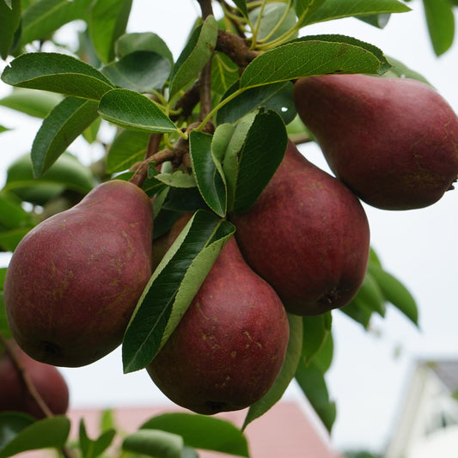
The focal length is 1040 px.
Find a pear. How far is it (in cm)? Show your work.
Pixel: (80, 276)
Endpoints: (33, 357), (133, 185)
Span in the image = sqrt((133 - 33)**2 + (357 - 185)**2) = 199 px
Actual span ~ 9.6 cm
Distance = focal length * actual span / span in the image = 1040 * 9.6 / 199 = 50.2 cm
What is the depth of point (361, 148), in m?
0.557
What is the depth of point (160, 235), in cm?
58.4
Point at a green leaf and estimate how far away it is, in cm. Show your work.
Pixel: (174, 288)
Endpoints: (125, 370), (215, 216)
Span in the image = sqrt((215 - 125)**2 + (370 - 216)**2) = 178 px
Actual span ~ 8.6 cm
Distance = focal length * actual span / span in the image = 1040 * 8.6 / 178 = 50.2 cm
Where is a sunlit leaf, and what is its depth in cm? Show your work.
Pixel: (202, 432)
Endpoints: (150, 418), (247, 444)
Span in the image = sqrt((247 - 150)**2 + (444 - 418)**2) = 100 px
Actual span ~ 6.9 cm
Distance = focal length * actual span / span in the image = 1040 * 6.9 / 100 = 71.8 cm
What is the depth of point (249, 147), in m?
0.533
